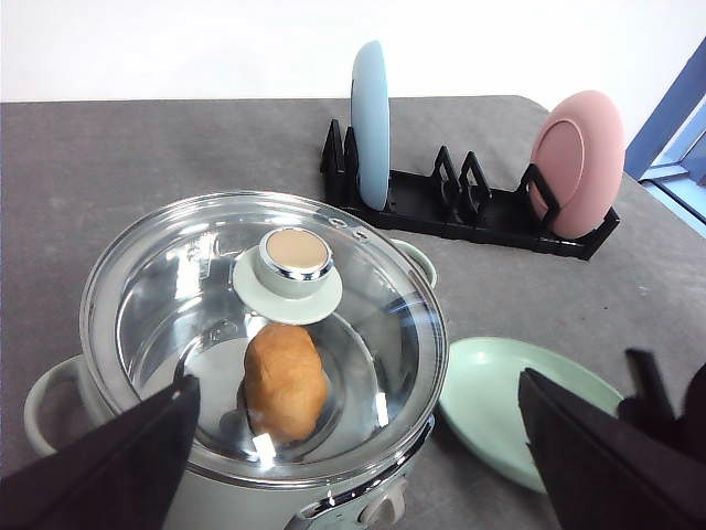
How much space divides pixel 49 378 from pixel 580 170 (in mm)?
617

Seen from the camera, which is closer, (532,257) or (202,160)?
(202,160)

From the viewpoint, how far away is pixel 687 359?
2.172 ft

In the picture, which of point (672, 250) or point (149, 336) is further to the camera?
point (672, 250)

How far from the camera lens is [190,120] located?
0.73 meters

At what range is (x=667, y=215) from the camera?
0.94 metres

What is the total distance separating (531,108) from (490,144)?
25.9 cm

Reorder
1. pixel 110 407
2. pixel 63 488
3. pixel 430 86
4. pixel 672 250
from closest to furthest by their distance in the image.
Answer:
pixel 63 488 → pixel 110 407 → pixel 672 250 → pixel 430 86

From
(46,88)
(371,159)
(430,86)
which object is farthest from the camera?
(430,86)

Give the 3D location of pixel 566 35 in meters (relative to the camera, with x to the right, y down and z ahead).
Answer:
(0.431, -0.494, 1.091)

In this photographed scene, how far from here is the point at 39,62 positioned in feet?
2.07

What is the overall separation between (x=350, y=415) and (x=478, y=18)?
0.81m

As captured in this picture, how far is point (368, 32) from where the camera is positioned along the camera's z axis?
2.765 feet

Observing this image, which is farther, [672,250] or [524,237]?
[672,250]

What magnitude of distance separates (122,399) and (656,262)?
812mm

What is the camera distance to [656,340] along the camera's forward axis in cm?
67.1

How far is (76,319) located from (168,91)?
423 mm

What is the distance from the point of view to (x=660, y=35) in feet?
4.12

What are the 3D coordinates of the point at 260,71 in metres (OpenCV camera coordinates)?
(-0.168, -0.305, 0.795)

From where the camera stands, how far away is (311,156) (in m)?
0.75

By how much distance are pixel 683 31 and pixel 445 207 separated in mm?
1043

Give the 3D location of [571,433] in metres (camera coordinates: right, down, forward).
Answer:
(0.040, 0.033, 0.099)

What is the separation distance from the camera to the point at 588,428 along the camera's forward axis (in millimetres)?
94
